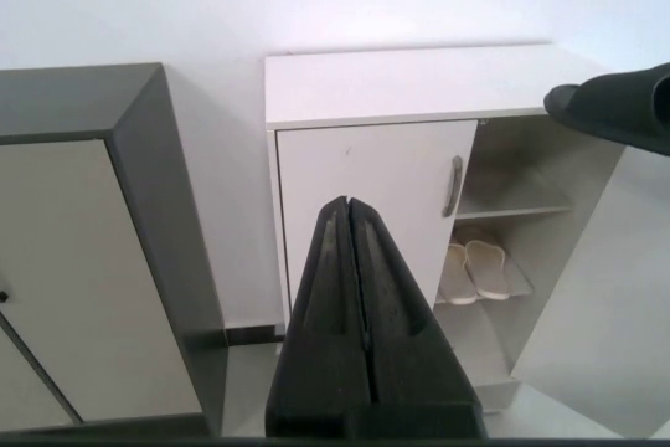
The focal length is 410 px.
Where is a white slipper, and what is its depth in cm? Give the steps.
Location: (485, 255)
Edges: (467, 268), (504, 257)
Size in the image = sqrt((504 - 467)^2 + (268 - 257)^2) = 39 px
Physical size: about 7.2 cm
Distance from the camera = focal length * physical size / size in the image = 410 * 7.2 / 39 = 75.7 cm
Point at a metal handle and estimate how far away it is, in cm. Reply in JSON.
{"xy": [455, 180], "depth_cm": 46.2}
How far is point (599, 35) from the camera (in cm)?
63.7
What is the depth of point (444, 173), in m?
0.458
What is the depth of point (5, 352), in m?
0.577
